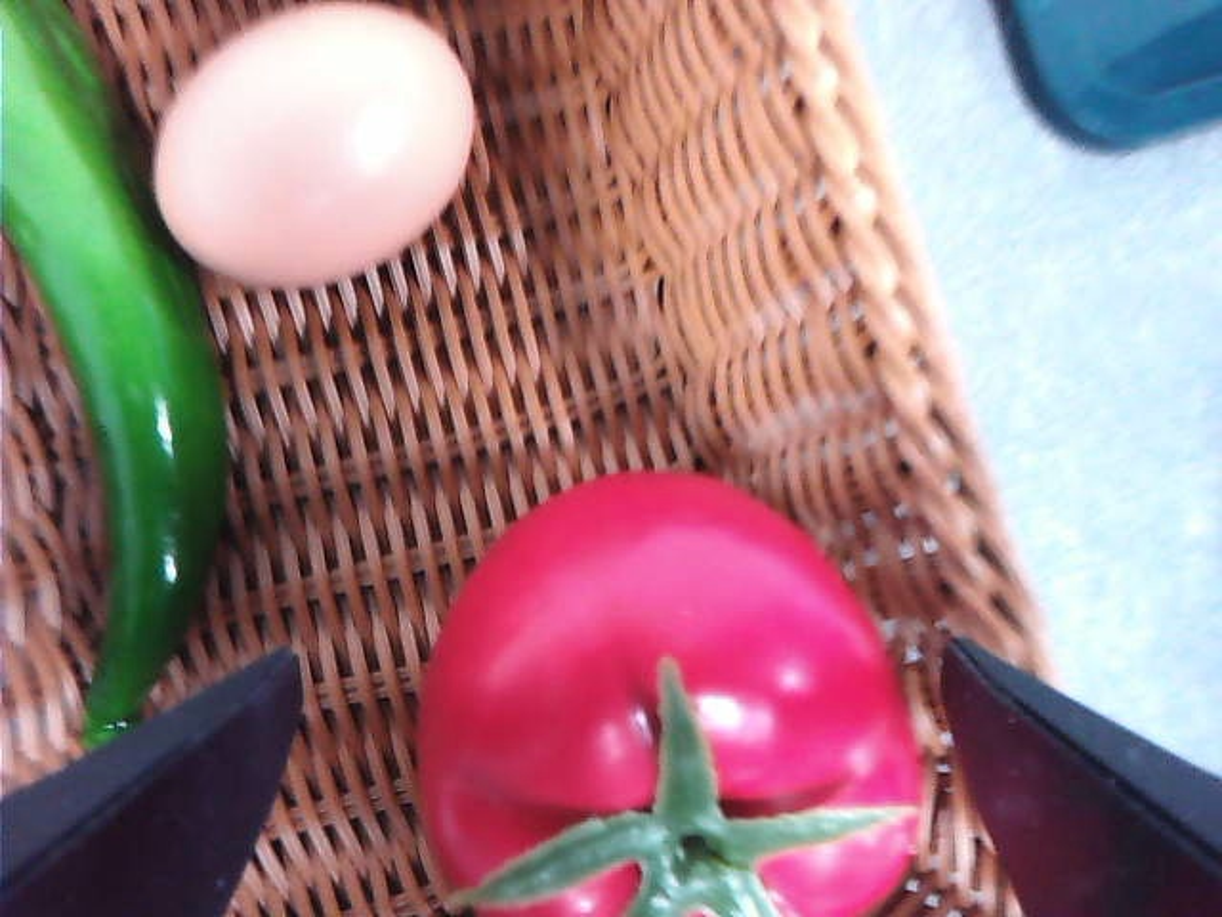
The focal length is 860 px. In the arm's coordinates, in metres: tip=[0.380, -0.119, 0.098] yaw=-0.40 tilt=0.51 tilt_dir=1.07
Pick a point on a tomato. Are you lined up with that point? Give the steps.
Tomato: at (659, 698)
Spot straight below the gripper: (632, 667)
Error right in the image ~ 0.003 m
Error up in the image ~ -0.003 m
Image right, in the arm's axes = (cos(yaw), sin(yaw)) = (cos(-0.40), sin(-0.40)) = (0.921, -0.389)
Image up, in the arm's axes = (-sin(yaw), cos(yaw)) = (0.389, 0.921)
Move = error right * image right + error up * image up = 0.003 * (0.921, -0.389) + (-0.003) * (0.389, 0.921) = (0.002, -0.004) m
New position = tip + move = (0.380, -0.119) + (0.002, -0.004) = (0.382, -0.123) m
Distance to move = sqrt(0.002**2 + (-0.004)**2) = 0.004 m
Lined up (within 0.02 m)? 0.004 < 0.02, so yes
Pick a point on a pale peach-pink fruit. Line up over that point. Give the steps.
Pale peach-pink fruit: at (316, 146)
Spot straight below the gripper: (632, 667)
Error right in the image ~ -0.054 m
Error up in the image ~ 0.090 m
Image right, in the arm's axes = (cos(yaw), sin(yaw)) = (cos(-0.40), sin(-0.40)) = (0.921, -0.389)
Image up, in the arm's axes = (-sin(yaw), cos(yaw)) = (0.389, 0.921)
Move = error right * image right + error up * image up = -0.054 * (0.921, -0.389) + 0.090 * (0.389, 0.921) = (-0.015, 0.104) m
New position = tip + move = (0.380, -0.119) + (-0.015, 0.104) = (0.365, -0.015) m
Distance to move = sqrt((-0.015)**2 + 0.104**2) = 0.105 m
Lined up already (within 0.02 m)? 0.105 >= 0.02, so no
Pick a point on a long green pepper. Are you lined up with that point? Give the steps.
Long green pepper: at (132, 383)
Spot straight below the gripper: (632, 667)
Error right in the image ~ -0.088 m
Error up in the image ~ 0.050 m
Image right, in the arm's axes = (cos(yaw), sin(yaw)) = (cos(-0.40), sin(-0.40)) = (0.921, -0.389)
Image up, in the arm's axes = (-sin(yaw), cos(yaw)) = (0.389, 0.921)
Move = error right * image right + error up * image up = -0.088 * (0.921, -0.389) + 0.050 * (0.389, 0.921) = (-0.062, 0.080) m
New position = tip + move = (0.380, -0.119) + (-0.062, 0.080) = (0.318, -0.039) m
Distance to move = sqrt((-0.062)**2 + 0.080**2) = 0.101 m
Lined up (within 0.02 m)? 0.101 >= 0.02, so no
